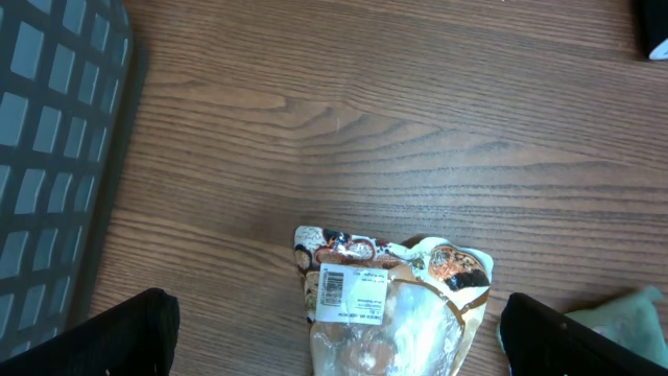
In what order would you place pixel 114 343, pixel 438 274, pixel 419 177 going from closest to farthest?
pixel 114 343, pixel 438 274, pixel 419 177

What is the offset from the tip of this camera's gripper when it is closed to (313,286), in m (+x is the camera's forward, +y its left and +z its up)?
(0.155, 0.015, -0.039)

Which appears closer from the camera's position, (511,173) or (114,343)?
(114,343)

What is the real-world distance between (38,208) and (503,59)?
0.342 m

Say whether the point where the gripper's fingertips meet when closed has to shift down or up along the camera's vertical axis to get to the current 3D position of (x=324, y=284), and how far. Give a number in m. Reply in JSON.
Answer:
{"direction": "down", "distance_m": 0.035}

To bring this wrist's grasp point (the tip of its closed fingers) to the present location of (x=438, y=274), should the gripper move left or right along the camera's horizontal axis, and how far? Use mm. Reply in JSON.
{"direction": "right", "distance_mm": 78}

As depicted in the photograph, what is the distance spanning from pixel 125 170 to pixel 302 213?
0.514ft

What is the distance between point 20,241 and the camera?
185 mm

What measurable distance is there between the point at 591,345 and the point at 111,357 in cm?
9.8

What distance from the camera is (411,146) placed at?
277 mm

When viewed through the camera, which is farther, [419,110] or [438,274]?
[419,110]

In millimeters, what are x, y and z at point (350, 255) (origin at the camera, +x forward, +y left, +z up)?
(252, -11, -49)

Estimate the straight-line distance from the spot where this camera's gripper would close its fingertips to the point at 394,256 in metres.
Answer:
0.161

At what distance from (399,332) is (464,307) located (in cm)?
5.3

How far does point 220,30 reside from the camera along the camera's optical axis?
0.953ft

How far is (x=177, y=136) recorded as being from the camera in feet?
0.941

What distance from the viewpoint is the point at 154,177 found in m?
0.286

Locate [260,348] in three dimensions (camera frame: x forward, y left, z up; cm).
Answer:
(27.2, 6.1, -12.9)

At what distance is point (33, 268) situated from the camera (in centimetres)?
19.9

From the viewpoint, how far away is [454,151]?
27.5cm

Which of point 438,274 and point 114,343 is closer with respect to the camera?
point 114,343

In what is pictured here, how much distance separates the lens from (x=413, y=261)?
25.0 cm

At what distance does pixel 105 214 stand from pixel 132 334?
25.3 centimetres

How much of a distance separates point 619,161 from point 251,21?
324 millimetres

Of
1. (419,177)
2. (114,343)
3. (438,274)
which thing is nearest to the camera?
(114,343)

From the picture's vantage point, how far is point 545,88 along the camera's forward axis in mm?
274

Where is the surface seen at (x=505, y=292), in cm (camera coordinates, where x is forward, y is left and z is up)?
(26.6, -13.4, -8.2)
